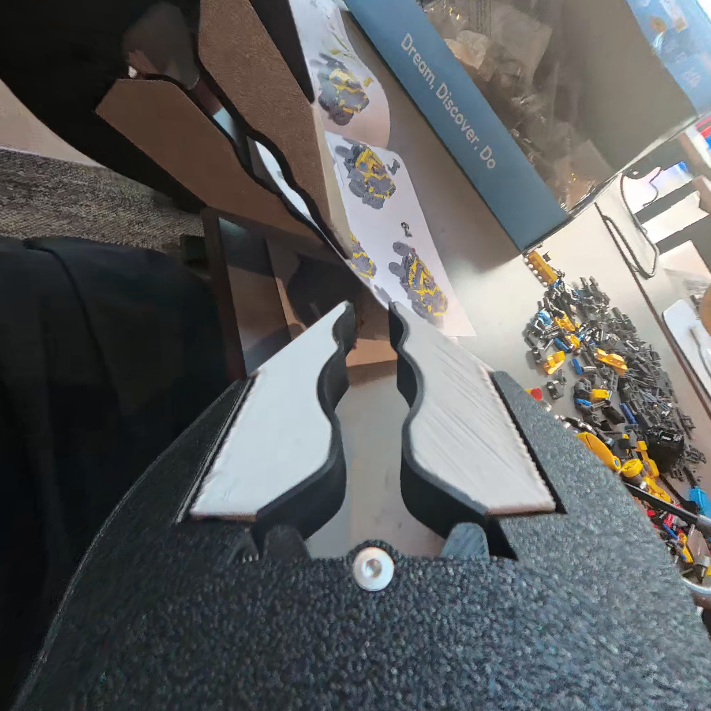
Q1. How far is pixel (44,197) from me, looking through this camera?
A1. 79.7 cm

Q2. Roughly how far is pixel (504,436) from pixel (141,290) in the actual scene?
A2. 28.6 cm

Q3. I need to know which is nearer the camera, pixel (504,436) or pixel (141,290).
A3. pixel (504,436)

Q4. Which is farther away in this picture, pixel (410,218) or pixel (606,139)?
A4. pixel (606,139)

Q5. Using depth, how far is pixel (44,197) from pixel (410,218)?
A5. 91.6 cm

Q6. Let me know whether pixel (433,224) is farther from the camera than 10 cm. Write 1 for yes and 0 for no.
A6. 1

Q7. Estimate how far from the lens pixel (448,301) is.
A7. 26.3 cm

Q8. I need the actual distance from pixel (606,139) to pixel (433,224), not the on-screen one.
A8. 22.7 cm

